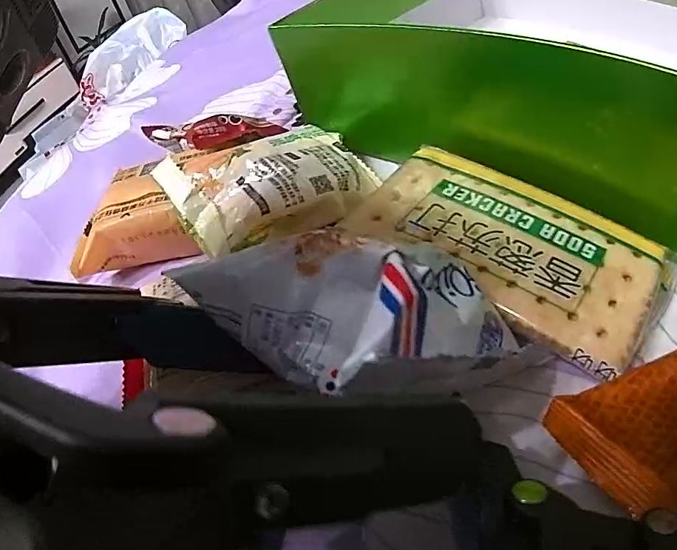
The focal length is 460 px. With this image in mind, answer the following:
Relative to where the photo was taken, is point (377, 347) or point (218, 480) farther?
point (377, 347)

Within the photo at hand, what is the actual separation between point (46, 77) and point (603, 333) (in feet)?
7.407

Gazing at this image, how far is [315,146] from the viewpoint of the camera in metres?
0.185

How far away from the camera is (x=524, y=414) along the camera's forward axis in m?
0.113

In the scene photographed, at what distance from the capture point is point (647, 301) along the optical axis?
0.109 meters

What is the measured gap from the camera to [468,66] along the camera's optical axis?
139 millimetres

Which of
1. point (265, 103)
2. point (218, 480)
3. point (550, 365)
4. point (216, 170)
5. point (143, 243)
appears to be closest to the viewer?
point (218, 480)

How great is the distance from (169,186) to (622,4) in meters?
0.297

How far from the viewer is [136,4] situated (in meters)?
1.887

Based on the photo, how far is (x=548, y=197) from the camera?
0.140 meters

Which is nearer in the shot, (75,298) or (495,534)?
(495,534)

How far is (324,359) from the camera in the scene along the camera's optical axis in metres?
0.098

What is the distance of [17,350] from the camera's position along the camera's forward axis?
93 mm

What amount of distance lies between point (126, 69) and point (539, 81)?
0.807 meters

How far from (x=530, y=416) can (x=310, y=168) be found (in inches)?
4.62

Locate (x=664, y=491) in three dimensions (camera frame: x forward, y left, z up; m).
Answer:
(0.071, -0.069, -0.046)

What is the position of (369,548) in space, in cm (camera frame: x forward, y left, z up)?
(10.1, -0.7, -7.0)

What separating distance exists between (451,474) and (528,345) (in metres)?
0.060

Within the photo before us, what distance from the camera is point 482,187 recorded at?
149mm

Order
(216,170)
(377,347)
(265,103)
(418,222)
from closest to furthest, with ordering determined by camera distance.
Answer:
(377,347) < (418,222) < (216,170) < (265,103)

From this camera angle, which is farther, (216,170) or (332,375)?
(216,170)

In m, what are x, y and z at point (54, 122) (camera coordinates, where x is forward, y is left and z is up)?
(0.870, 0.672, 0.359)

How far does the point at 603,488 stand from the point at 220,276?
0.103 m
